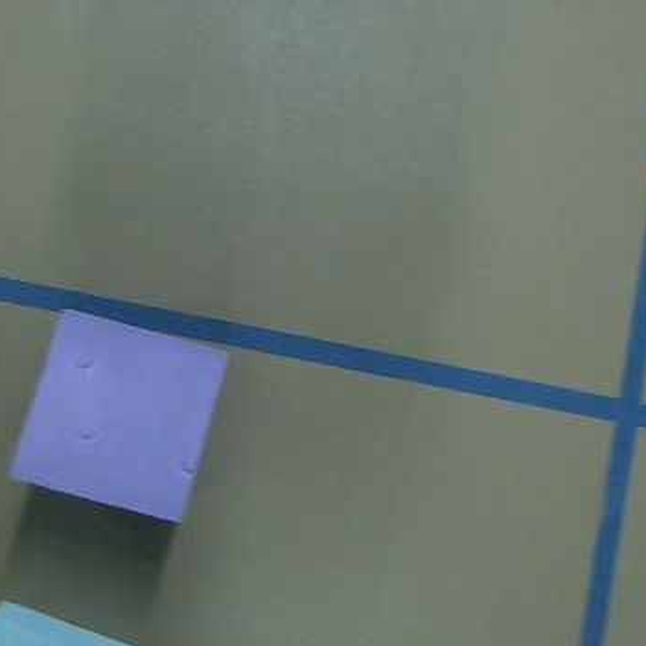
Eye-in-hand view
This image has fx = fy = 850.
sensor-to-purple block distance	282mm
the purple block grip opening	59mm
